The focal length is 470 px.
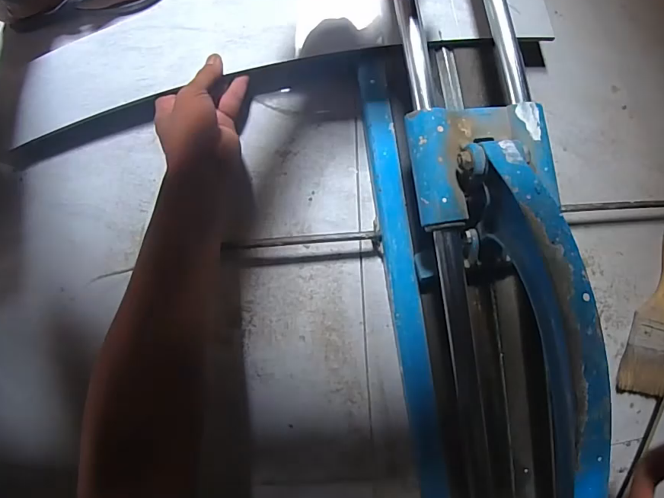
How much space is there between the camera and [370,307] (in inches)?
17.08

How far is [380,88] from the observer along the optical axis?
1.367 feet

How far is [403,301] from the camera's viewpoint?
40.9cm

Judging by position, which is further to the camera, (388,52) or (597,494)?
(388,52)

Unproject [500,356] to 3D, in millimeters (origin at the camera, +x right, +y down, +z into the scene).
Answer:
(153, 98, 402)

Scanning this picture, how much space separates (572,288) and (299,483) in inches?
13.35

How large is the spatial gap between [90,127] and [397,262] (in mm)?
359

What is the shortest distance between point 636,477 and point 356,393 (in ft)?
0.866

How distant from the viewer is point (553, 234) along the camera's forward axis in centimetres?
24.4

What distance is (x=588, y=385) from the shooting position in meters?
0.213

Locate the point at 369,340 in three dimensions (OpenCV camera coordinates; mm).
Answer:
(35, 85, 434)

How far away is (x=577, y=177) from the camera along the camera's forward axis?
43.3 cm

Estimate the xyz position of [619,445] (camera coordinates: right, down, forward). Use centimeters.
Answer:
(31.6, 21.7, 41.7)

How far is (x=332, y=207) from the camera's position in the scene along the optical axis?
0.441 metres

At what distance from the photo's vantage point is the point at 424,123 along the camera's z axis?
1.107 ft

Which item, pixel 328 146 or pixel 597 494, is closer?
pixel 597 494

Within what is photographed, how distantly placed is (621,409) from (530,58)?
1.318 ft

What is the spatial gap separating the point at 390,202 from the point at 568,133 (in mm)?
212

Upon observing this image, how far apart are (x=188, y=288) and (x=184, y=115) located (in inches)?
5.77

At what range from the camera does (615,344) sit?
1.394ft
